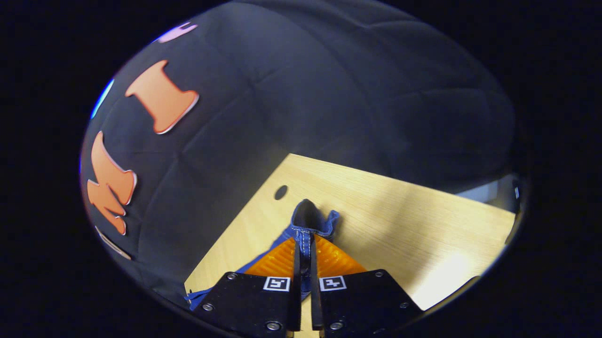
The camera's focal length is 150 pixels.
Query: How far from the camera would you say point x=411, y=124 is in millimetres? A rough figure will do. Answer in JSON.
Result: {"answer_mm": 361}
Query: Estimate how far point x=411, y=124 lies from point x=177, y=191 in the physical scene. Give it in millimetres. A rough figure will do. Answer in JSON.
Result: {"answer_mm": 766}
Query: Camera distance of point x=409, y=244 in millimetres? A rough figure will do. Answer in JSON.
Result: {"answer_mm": 148}
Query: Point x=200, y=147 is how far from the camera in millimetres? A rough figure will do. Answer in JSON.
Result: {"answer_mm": 351}
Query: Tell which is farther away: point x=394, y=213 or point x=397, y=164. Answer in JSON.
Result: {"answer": "point x=397, y=164"}
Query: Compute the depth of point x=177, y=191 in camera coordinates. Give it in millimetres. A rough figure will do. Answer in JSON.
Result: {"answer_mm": 337}
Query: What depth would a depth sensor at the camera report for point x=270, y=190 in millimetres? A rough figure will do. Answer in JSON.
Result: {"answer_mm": 469}
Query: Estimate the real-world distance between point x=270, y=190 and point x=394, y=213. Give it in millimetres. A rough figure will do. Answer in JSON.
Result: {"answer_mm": 366}
